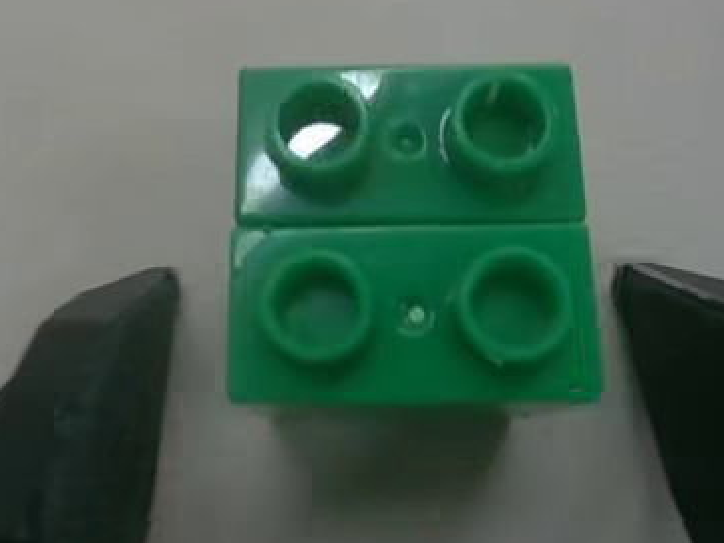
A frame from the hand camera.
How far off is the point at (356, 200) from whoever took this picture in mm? 87 mm
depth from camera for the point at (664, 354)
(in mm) 94 mm
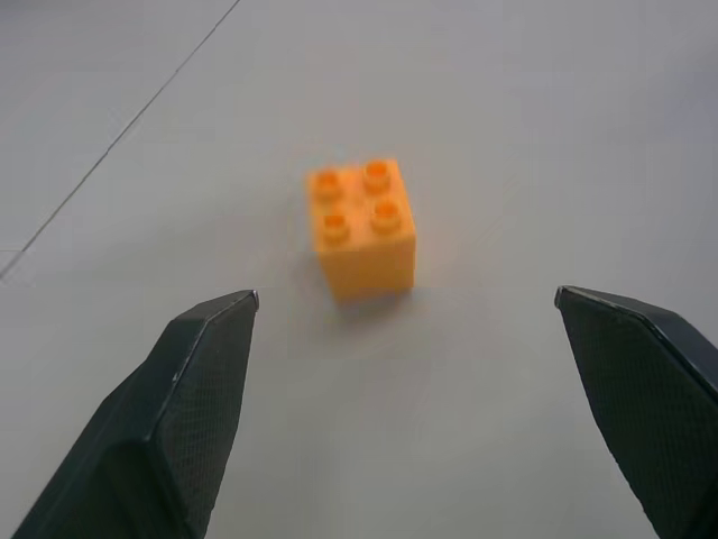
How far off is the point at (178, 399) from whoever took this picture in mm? 60 mm
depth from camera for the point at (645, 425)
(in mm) 70 mm
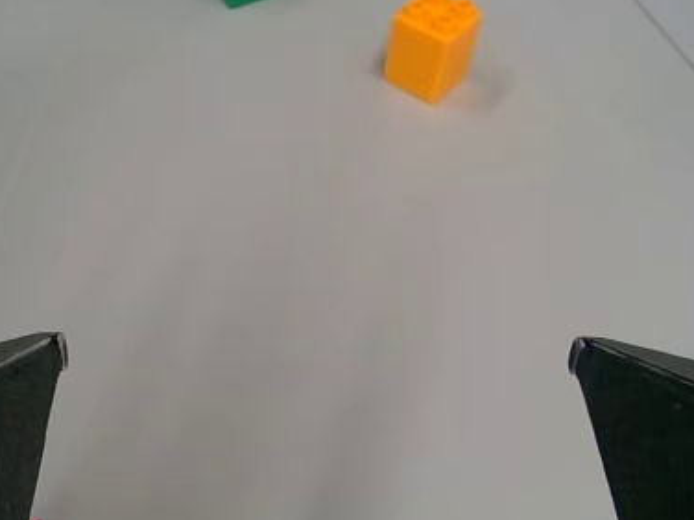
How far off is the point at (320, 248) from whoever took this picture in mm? 307 mm
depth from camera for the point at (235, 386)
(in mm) 261 mm
